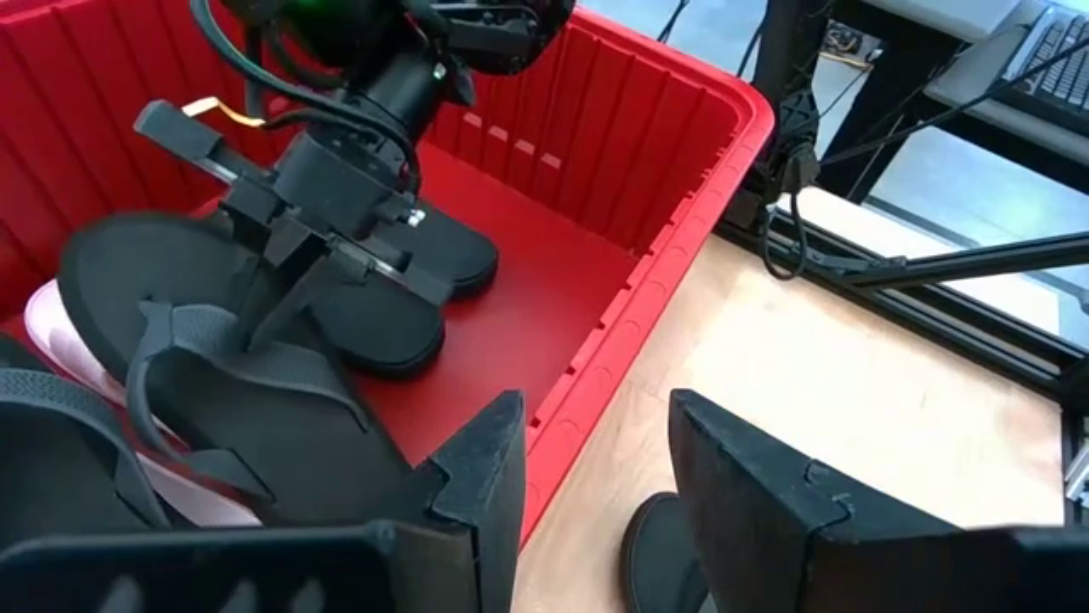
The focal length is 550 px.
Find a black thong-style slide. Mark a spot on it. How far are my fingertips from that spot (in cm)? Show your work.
Where the fingertips would meet: pixel (600, 408), depth ≈ 11.0 cm
Black thong-style slide: pixel (269, 418), depth ≈ 31.4 cm
Ahead = object depth - fingertip depth = 31.4 - 11.0 = 20.4 cm
Right of the fingertips ≈ -17.0 cm
Down from the fingertips ≈ 4.2 cm
Total distance = √(ahead² + right² + down²) = √(20.4² + (-17.0)² + 4.2²) = 26.9 cm
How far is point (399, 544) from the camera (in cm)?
3.9
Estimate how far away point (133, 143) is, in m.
0.423
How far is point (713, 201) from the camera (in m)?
0.337
